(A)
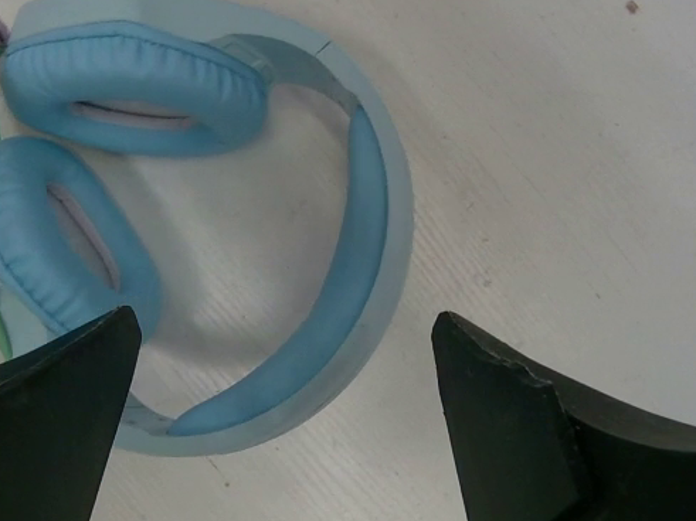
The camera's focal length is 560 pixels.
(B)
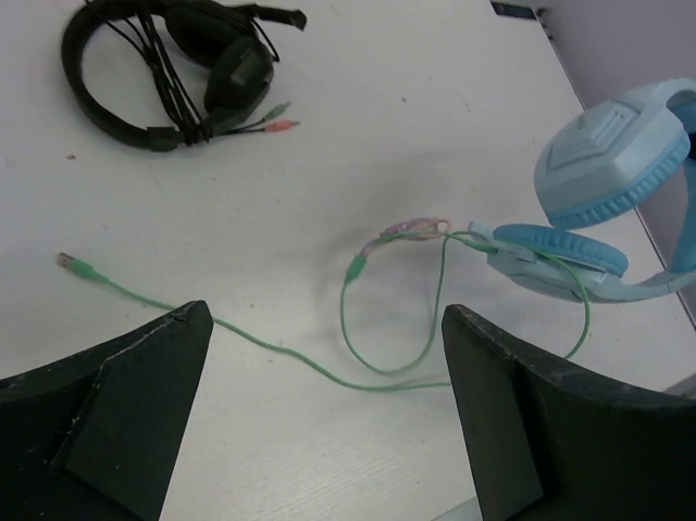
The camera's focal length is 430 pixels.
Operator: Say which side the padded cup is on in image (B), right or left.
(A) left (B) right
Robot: (B)
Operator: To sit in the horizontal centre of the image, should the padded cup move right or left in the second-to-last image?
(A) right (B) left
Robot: (A)
